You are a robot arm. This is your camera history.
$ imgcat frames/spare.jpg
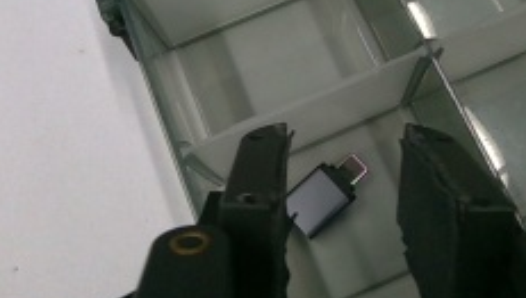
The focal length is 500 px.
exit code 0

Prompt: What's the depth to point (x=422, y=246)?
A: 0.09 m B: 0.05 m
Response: A: 0.09 m

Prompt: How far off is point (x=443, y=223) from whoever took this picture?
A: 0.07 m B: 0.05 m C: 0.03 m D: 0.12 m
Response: A: 0.07 m

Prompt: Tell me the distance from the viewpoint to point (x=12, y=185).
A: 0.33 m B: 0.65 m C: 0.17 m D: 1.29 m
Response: C: 0.17 m

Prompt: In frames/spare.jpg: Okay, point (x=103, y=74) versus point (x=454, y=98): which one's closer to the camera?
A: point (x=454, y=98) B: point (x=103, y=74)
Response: A: point (x=454, y=98)

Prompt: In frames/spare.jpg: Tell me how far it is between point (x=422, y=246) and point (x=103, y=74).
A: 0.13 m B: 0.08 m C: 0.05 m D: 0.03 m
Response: A: 0.13 m

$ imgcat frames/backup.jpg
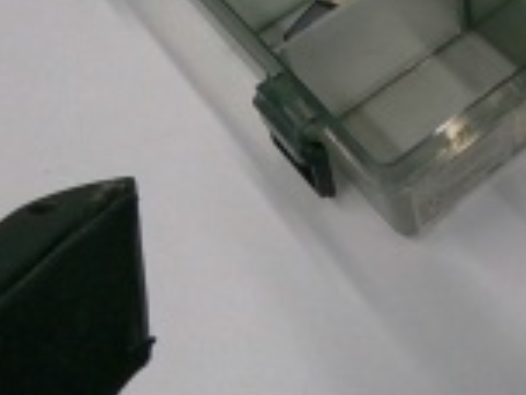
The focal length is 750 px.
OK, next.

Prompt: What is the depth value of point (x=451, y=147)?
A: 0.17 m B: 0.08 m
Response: A: 0.17 m

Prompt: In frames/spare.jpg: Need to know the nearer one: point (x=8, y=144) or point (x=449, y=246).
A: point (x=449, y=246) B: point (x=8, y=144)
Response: A: point (x=449, y=246)

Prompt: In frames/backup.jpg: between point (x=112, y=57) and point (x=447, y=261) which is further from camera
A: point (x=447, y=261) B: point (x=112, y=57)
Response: B: point (x=112, y=57)

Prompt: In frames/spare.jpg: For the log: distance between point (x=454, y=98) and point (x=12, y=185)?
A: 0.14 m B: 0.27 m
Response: A: 0.14 m

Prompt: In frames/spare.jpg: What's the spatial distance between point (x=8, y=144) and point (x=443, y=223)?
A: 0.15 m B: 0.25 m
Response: A: 0.15 m

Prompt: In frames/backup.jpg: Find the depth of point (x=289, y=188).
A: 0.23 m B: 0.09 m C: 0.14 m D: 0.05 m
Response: A: 0.23 m

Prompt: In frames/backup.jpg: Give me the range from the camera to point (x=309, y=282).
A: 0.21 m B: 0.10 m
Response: A: 0.21 m

